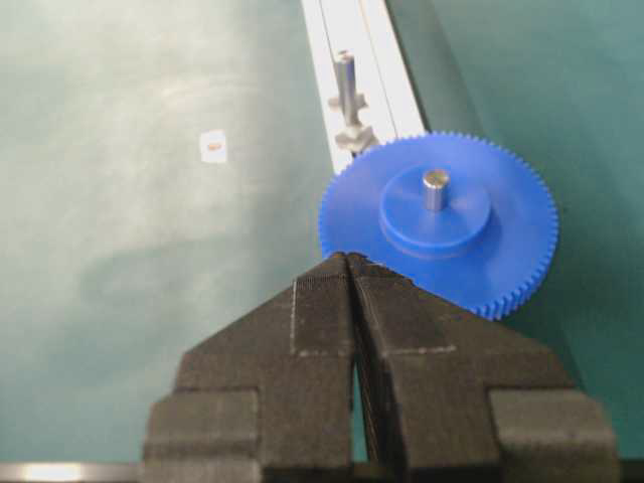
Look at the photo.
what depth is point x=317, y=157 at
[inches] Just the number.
17.6
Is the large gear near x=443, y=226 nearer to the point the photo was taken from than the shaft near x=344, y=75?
Yes.
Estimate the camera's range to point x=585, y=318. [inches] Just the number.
13.8
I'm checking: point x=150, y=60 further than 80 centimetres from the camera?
No.
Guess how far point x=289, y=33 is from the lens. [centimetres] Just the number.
53.6
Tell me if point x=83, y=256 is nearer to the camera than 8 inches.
No.
